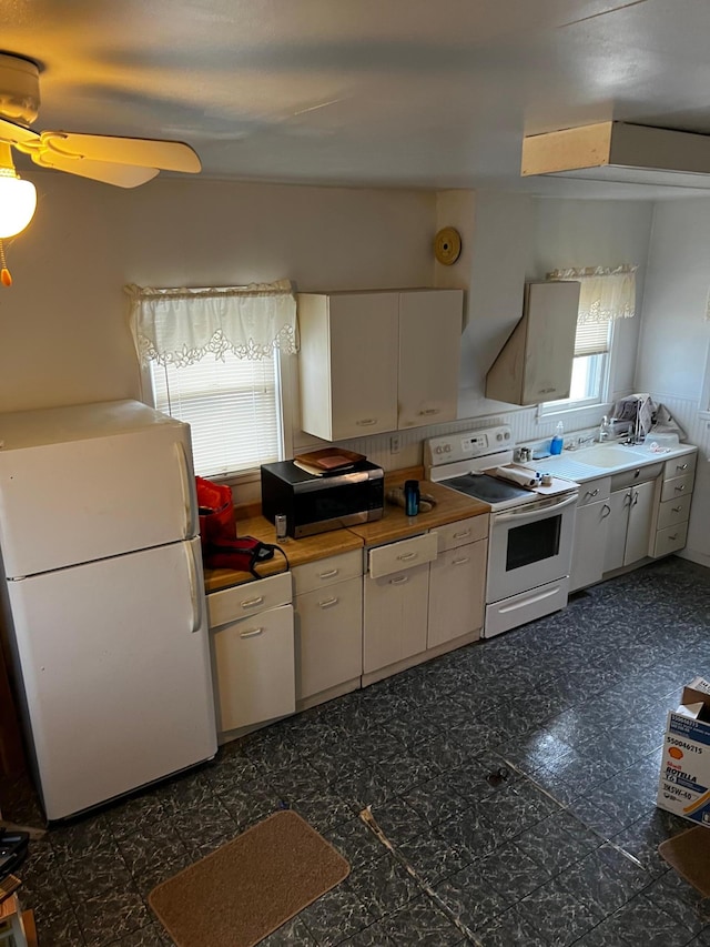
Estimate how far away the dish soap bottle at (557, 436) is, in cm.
484.8
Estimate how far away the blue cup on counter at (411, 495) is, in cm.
370.1
